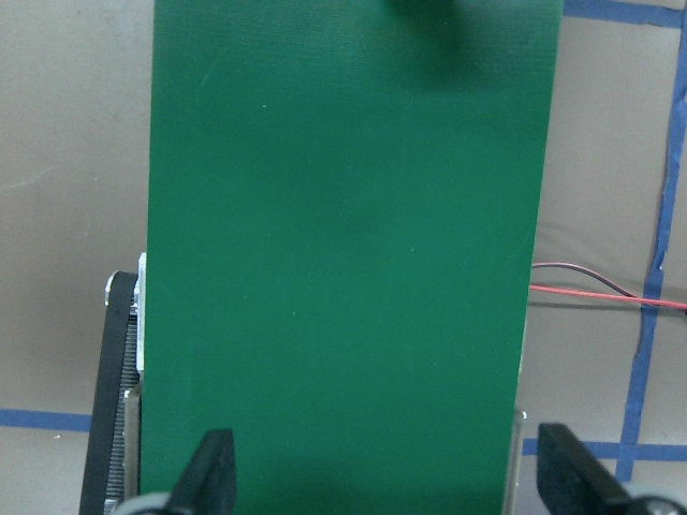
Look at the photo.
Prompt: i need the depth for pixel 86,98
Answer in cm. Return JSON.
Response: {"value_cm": 25.1}

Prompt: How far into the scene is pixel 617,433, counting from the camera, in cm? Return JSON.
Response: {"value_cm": 28.2}

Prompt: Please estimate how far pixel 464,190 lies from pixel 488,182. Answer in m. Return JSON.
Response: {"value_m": 0.010}

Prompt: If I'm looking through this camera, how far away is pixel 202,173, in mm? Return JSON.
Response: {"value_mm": 186}

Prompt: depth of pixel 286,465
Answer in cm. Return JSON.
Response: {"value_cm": 20.2}

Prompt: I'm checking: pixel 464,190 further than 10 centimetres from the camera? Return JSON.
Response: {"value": true}

